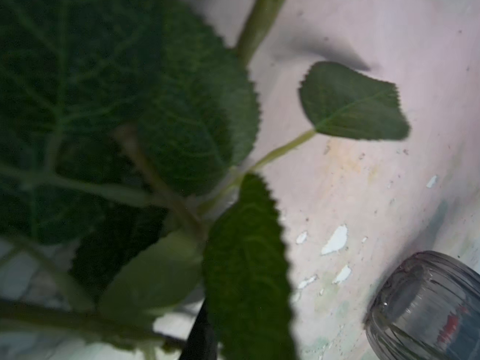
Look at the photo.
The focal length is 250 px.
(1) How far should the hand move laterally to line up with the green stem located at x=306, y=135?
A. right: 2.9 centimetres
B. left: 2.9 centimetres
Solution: A.
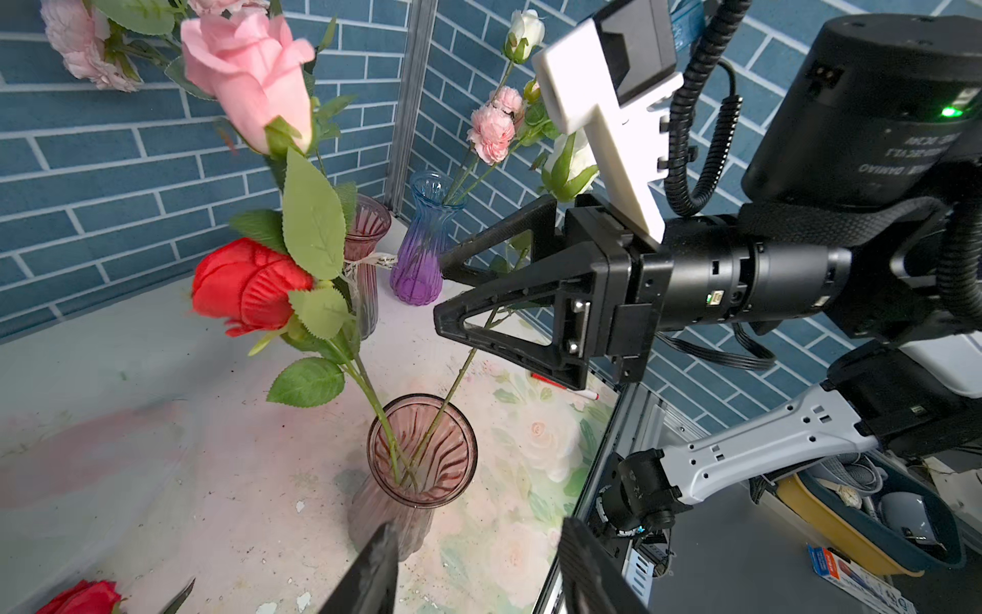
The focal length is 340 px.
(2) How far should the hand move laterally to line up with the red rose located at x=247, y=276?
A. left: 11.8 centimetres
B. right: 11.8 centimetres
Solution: A.
